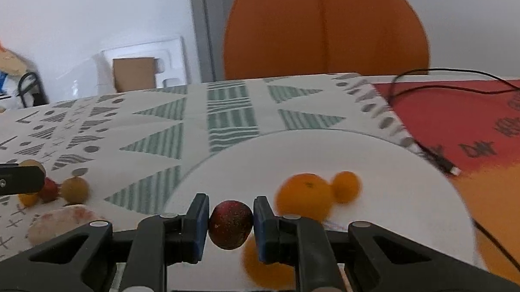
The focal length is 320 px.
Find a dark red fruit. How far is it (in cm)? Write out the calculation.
Pixel: (229, 224)
Endpoints: (211, 215), (248, 234)
Apparent size = sqrt((248 - 211)^2 + (234 - 215)^2) = 42 px
Real size ≈ 1.6 cm
Distance = focal length * real size / apparent size = 320 * 1.6 / 42 = 12.2 cm
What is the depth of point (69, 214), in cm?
23.7
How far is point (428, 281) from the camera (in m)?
0.054
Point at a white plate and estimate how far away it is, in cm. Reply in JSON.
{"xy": [407, 197], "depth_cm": 21.0}
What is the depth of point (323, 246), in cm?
7.7
